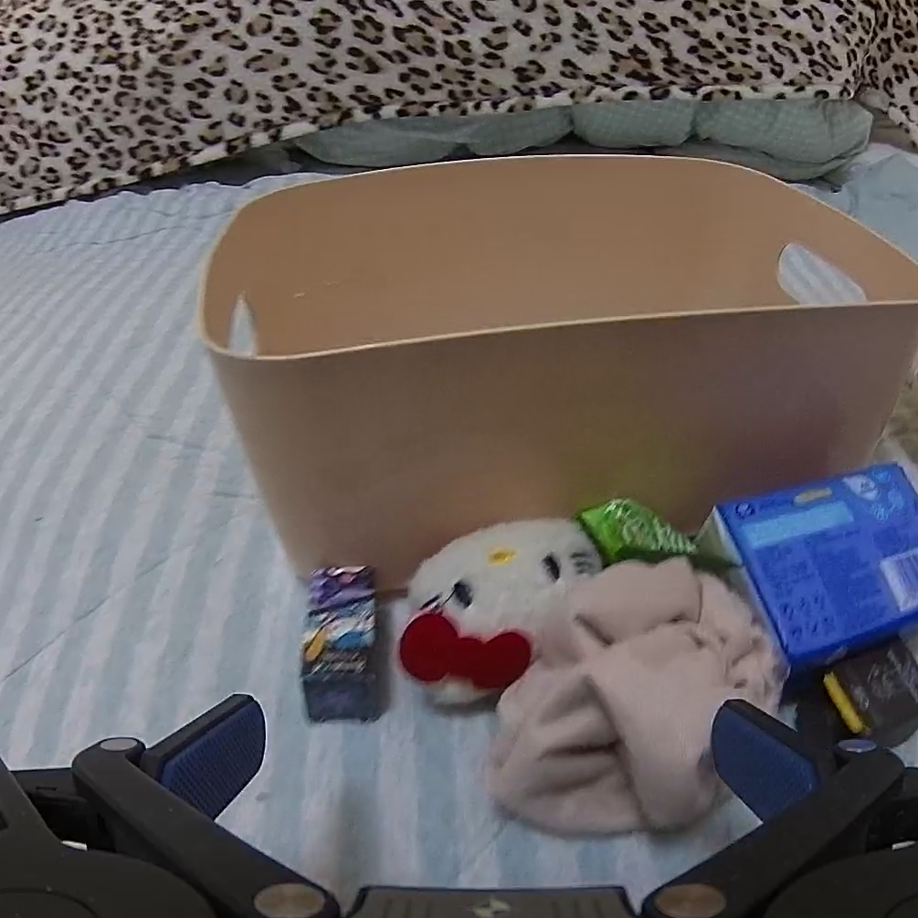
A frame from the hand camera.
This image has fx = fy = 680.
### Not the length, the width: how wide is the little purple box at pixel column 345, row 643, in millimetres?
Around 26 mm

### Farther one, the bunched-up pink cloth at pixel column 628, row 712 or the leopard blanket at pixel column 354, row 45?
The leopard blanket

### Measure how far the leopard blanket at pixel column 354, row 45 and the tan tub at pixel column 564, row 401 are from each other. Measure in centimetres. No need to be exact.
Around 56 cm

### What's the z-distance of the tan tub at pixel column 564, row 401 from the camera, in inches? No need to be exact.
Around 8 in

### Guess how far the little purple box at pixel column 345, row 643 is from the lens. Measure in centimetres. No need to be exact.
Around 22 cm

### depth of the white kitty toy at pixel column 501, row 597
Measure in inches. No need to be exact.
Around 8 in

